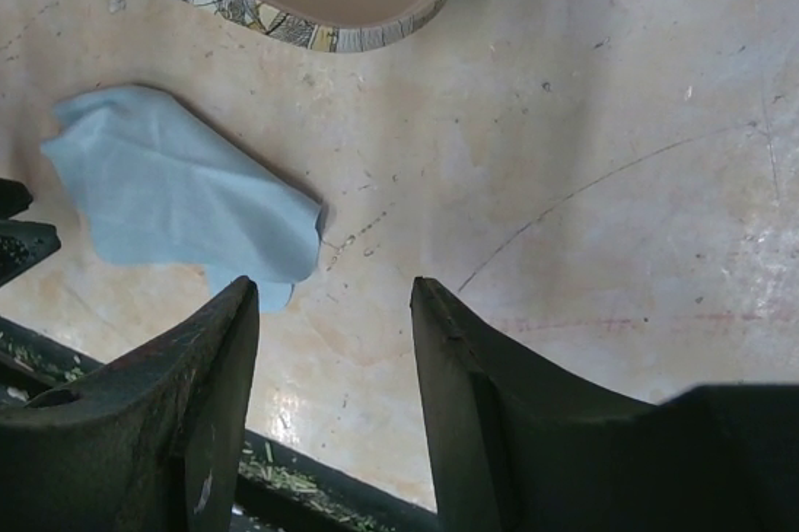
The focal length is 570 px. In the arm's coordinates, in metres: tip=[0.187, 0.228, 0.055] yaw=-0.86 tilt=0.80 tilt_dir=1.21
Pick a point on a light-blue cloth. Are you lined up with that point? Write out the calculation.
Light-blue cloth: at (166, 194)
Spot straight below the gripper: (401, 246)
Offset right in the picture ≈ -0.100 m
Offset up in the picture ≈ 0.010 m
Picture right, in the arm's axes = (cos(yaw), sin(yaw)) = (cos(-0.86), sin(-0.86)) = (0.652, -0.758)
Picture up, in the arm's axes = (-sin(yaw), cos(yaw)) = (0.758, 0.652)
Move = offset right · picture right + offset up · picture up = -0.100 · (0.652, -0.758) + 0.010 · (0.758, 0.652) = (-0.058, 0.082) m
New position = tip + move = (0.187, 0.228) + (-0.058, 0.082) = (0.129, 0.310) m
Distance to move = √((-0.058)² + 0.082²) = 0.100 m
Lined up (within 0.02 m)? 0.100 ≥ 0.02, so no
